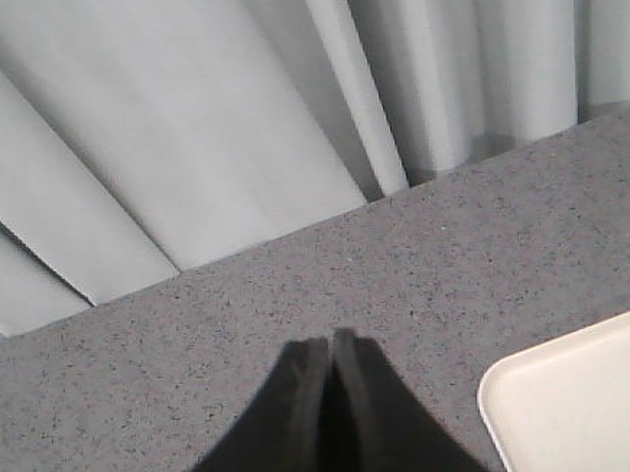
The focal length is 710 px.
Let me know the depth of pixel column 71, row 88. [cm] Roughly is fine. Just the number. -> 54
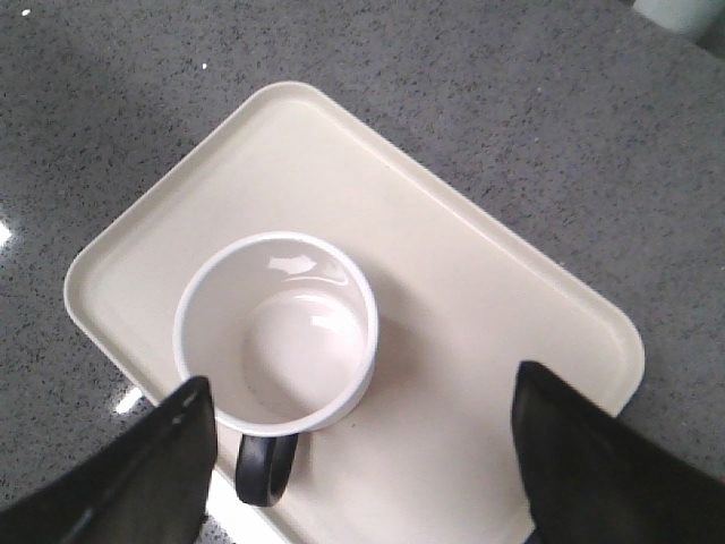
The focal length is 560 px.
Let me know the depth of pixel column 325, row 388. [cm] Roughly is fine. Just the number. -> 33
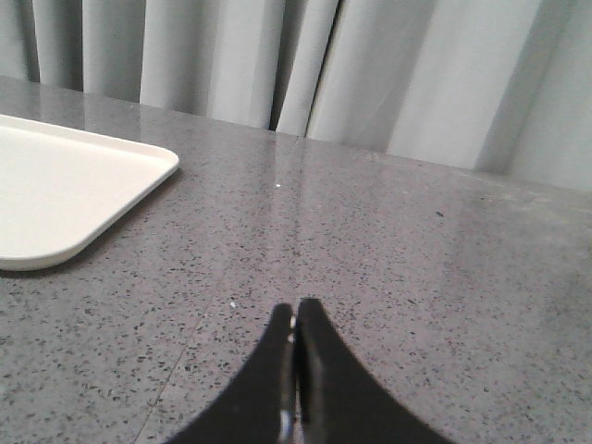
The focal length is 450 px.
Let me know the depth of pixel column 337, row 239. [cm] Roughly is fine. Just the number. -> 37
